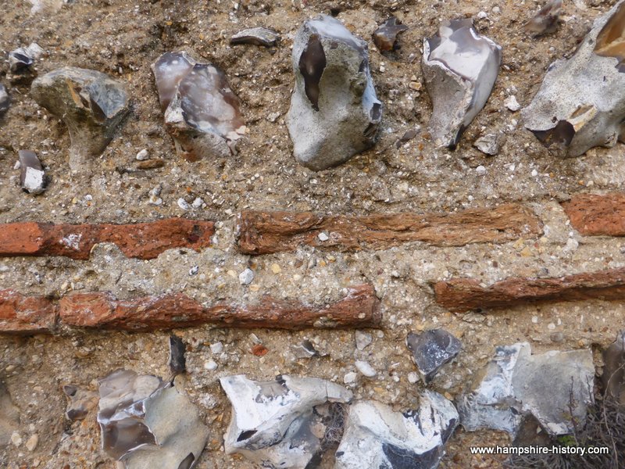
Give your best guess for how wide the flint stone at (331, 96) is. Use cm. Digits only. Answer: 9.7
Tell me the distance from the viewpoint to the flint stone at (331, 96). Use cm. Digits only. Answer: 64.0
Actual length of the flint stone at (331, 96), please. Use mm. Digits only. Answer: 171
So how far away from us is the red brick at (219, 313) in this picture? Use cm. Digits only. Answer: 64.5
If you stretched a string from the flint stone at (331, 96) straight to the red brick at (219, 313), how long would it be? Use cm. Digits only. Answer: 28.1
